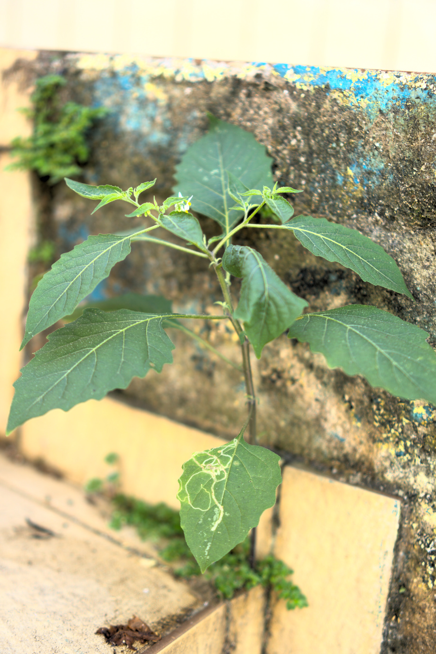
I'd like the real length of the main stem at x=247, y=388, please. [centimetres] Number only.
19.0
